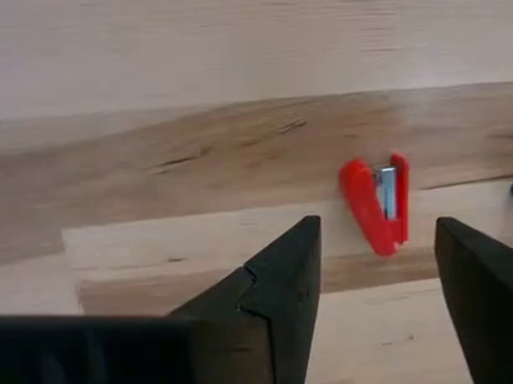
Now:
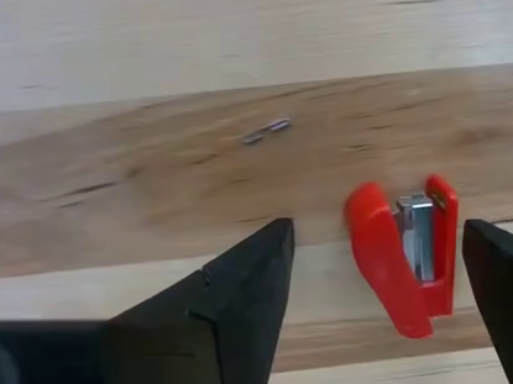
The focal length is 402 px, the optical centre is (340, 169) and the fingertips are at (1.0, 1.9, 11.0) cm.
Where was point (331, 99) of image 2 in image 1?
[330, 106]
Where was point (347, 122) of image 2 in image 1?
[341, 120]
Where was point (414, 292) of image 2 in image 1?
[384, 226]
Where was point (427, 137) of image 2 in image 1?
[389, 130]
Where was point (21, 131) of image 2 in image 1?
[138, 124]
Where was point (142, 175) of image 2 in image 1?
[211, 153]
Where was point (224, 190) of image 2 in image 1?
[264, 163]
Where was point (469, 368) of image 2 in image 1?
[421, 294]
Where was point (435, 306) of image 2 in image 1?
[397, 235]
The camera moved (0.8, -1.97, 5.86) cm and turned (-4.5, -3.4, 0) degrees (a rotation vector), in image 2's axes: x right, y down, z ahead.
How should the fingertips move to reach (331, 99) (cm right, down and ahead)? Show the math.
In image 1: (330, 106)
Lens distortion: small
Without the rotation = (330, 106) rotated by (4.5, 3.4, 0) degrees = (354, 73)
Disparity in y = 73 − 99 = -26 px
Pixels from centre = 73 − 169 = -96 px
Depth = (focal length × move down − pixels from centre × move ahead) / disparity = (402 × (-1.97) − (-96) × 5.86) / (-26) = (-791.94 − (-562.56)) / (-26) = -229.38 / (-26) = 8.8 cm
Right of the camera = (x − centre x) × depth / focal length = (331 − 340) × 8.8 / 402 = -0.2 cm
Down from the camera = (y − centre y) × depth / focal length = (99 − 169) × 8.8 / 402 = -1.5 cm
From the fingertips = (right, down, depth) − fingertips = (-0.2, -1.5, 8.8) − (1.0, 1.9, 11.0) = (-1.2, -3.4, -2.2) cm
Between the fingers? no
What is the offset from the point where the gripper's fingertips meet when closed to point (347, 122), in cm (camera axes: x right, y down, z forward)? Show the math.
In image 1: (341, 120)
Lens distortion: small
Without the rotation = (341, 120) rotated by (4.5, 3.4, 0) degrees = (365, 87)
Disparity in y = 87 − 122 = -35 px
Pixels from centre = 87 − 169 = -82 px
Depth = (focal length × move down − pixels from centre × move ahead) / disparity = (402 × (-1.97) − (-82) × 5.86) / (-35) = (-791.94 − (-480.52)) / (-35) = -311.42 / (-35) = 8.9 cm
Right of the camera = (x − centre x) × depth / focal length = (347 − 340) × 8.9 / 402 = 0.2 cm
Down from the camera = (y − centre y) × depth / focal length = (122 − 169) × 8.9 / 402 = -1.0 cm
From the fingertips = (right, down, depth) − fingertips = (0.2, -1.0, 8.9) − (1.0, 1.9, 11.0) = (-0.8, -2.9, -2.1) cm
Between the fingers? no
